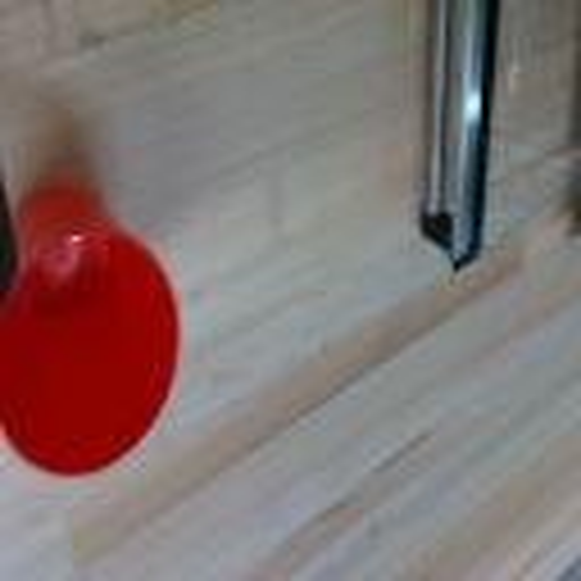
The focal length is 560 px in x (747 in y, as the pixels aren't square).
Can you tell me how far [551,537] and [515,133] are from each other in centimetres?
44.2

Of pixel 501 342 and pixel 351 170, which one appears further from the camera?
pixel 501 342

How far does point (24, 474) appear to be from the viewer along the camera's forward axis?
0.310 metres

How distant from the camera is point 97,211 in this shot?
251mm

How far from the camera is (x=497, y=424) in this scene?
55.9cm

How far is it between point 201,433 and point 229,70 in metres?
0.174

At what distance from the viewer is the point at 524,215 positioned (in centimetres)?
46.5

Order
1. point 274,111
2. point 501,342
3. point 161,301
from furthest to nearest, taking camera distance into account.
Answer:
point 501,342
point 274,111
point 161,301

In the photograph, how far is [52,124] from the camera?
0.272 metres

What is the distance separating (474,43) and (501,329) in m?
0.236

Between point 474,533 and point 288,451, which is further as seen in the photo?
point 474,533

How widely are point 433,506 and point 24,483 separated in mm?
373

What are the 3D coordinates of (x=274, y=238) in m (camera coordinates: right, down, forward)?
(-0.011, -0.024, 0.358)

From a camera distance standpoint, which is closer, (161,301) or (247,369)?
(161,301)

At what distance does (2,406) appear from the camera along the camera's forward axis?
0.222m

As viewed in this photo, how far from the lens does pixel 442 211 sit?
0.412 meters

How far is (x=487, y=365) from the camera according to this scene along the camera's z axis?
1.712 ft

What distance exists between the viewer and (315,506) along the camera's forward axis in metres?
0.451

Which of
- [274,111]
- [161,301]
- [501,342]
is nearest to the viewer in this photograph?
[161,301]

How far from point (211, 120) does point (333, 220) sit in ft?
0.344

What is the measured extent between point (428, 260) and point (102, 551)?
279 millimetres

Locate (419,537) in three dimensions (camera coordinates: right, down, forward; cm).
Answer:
(12.4, 18.0, 54.4)

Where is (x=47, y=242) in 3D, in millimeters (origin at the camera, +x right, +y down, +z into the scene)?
(-91, -13, 212)
